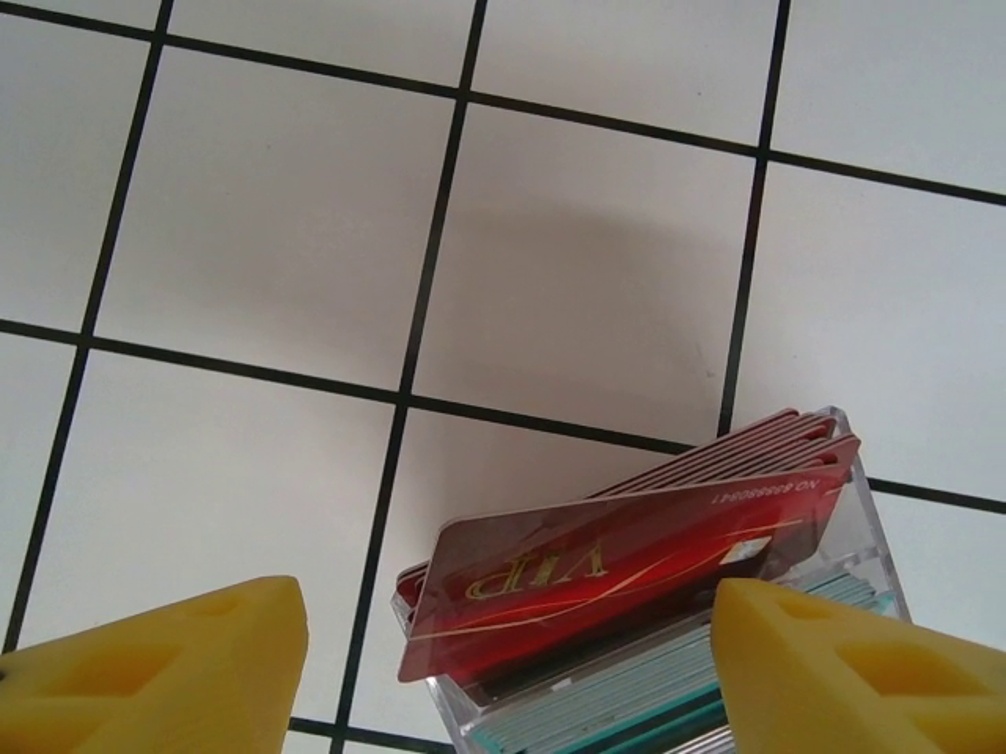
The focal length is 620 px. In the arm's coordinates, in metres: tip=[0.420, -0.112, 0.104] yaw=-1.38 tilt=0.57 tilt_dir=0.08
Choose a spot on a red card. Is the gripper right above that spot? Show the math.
Red card: at (629, 574)
Where the gripper would land: (500, 578)
Error right in the picture ≈ 0.025 m
Error up in the picture ≈ -0.001 m
Picture right, in the arm's axes = (cos(yaw), sin(yaw)) = (cos(-1.38), sin(-1.38)) = (0.190, -0.982)
Picture up, in the arm's axes = (-sin(yaw), cos(yaw)) = (0.982, 0.190)
Move = error right × picture right + error up × picture up = 0.025 × (0.190, -0.982) + (-0.001) × (0.982, 0.190) = (0.004, -0.025) m
Goal = tip + move = (0.420, -0.112) + (0.004, -0.025) = (0.424, -0.137) m
Length of the move = √(0.004² + (-0.025)²) = 0.025 m
Lined up (within 0.02 m)? 0.025 ≥ 0.02, so no
